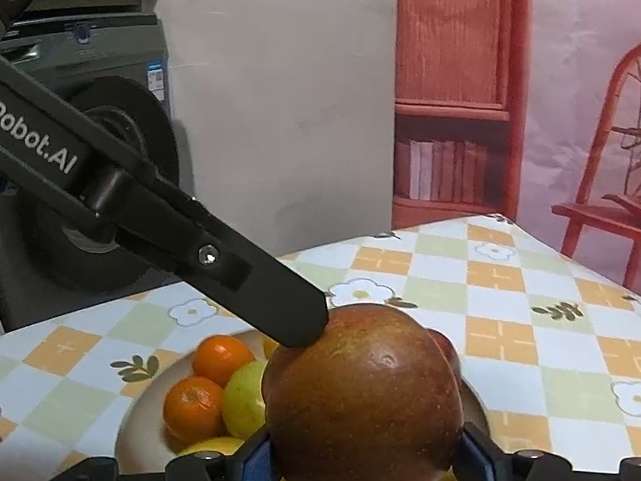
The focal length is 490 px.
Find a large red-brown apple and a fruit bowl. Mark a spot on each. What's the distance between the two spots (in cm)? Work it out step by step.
Large red-brown apple: pixel (363, 409), depth ≈ 11.2 cm
Fruit bowl: pixel (143, 444), depth ≈ 23.4 cm
Gap across the image ≈ 12.7 cm
Depth gap = 23.4 − 11.2 = 12.2 cm
Straight-line distance = √(gap across the image² + depth gap²) = √(12.7² + 12.2²) = 17.6 cm
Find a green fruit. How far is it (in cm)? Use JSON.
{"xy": [242, 397], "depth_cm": 23.0}
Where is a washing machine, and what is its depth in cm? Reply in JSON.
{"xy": [102, 60], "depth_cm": 85.0}
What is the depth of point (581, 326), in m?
0.376
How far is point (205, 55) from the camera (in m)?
1.068
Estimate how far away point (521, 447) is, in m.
0.263
